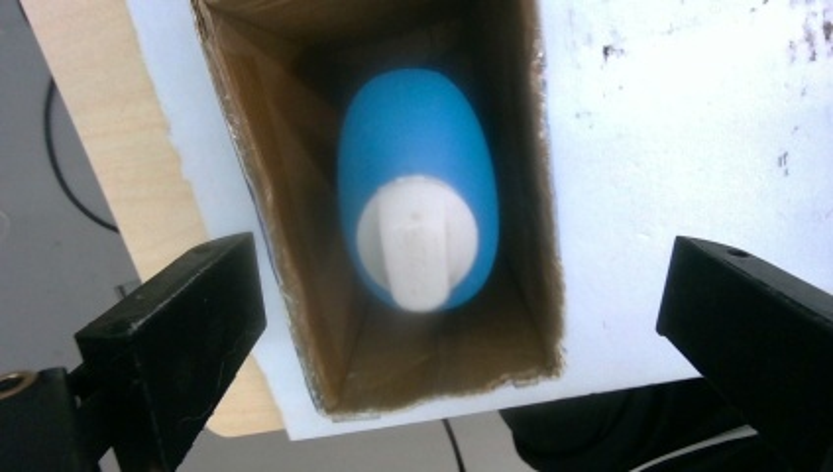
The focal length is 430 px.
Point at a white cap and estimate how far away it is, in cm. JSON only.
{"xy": [417, 227], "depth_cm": 10.6}
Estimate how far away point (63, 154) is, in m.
0.985
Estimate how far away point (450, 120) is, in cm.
13.3
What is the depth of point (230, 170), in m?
0.308
